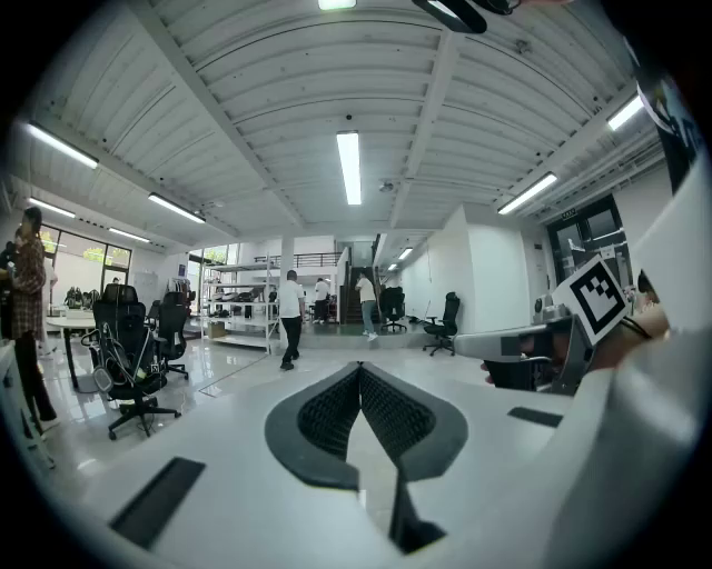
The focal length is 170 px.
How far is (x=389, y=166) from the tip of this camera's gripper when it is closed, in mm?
2611

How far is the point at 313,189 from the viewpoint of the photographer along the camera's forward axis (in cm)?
252.1

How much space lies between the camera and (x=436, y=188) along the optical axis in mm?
2423

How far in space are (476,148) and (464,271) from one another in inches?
81.33

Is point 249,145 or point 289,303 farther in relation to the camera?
point 289,303

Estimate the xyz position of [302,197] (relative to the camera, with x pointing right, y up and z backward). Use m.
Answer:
(-0.967, 1.532, -2.705)

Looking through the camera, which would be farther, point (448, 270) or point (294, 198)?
point (448, 270)

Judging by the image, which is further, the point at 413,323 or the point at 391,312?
the point at 413,323

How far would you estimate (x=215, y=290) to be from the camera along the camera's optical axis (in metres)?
3.622

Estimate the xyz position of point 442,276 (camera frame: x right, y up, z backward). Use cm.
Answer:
(205.1, 16.9, -374.7)

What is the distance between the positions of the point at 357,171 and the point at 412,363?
9.204ft

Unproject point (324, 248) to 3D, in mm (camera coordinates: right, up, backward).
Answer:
(-1355, 1471, -6881)

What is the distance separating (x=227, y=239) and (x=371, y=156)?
4236mm

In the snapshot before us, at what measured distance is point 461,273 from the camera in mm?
2934

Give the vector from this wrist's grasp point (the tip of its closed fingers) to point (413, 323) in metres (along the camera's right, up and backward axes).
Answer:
(1.658, -1.147, -4.584)

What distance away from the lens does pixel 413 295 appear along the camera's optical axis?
5825mm

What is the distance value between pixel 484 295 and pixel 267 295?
13.126 feet

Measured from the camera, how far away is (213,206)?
250.2 cm

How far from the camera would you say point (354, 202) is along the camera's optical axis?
7.487 ft

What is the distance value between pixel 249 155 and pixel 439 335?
402.8 cm

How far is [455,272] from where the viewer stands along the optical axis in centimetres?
313.5

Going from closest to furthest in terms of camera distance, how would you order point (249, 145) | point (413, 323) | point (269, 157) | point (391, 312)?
point (249, 145) < point (269, 157) < point (391, 312) < point (413, 323)

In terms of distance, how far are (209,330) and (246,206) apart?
2.873 meters

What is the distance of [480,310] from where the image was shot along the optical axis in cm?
243.8

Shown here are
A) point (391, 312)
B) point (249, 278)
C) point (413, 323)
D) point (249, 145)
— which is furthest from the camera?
point (249, 278)

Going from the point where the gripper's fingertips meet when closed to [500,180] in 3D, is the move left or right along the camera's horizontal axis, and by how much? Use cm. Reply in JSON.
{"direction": "right", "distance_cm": 235.2}

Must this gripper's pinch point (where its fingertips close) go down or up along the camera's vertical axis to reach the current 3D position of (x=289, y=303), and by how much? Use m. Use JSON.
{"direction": "down", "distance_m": 0.283}
